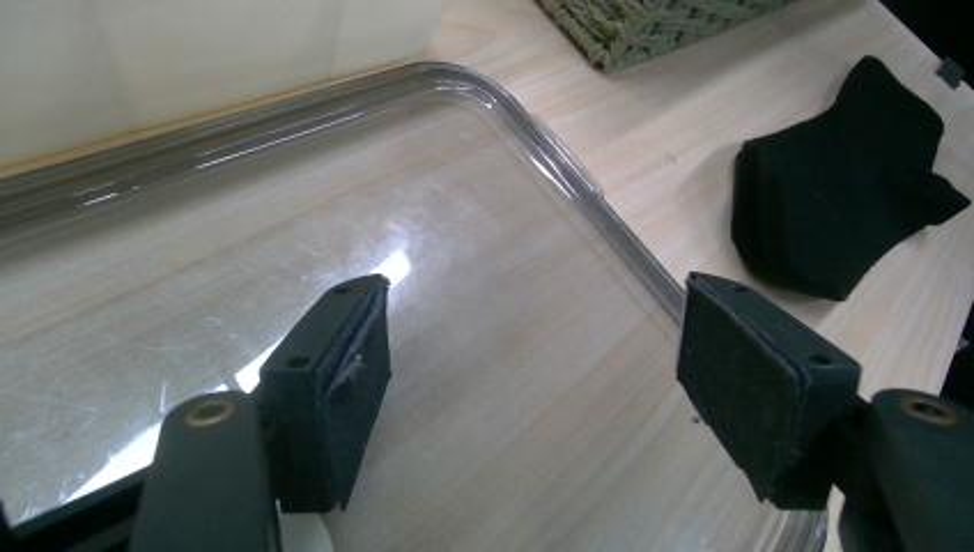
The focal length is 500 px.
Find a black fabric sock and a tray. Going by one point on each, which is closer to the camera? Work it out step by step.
Black fabric sock: at (839, 189), depth ~ 24.9 cm
Tray: at (184, 235), depth ~ 12.6 cm
Comparison: 12.6 < 24.9
Answer: tray
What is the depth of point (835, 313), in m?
0.214
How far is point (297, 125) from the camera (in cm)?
15.2
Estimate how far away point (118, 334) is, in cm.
11.1
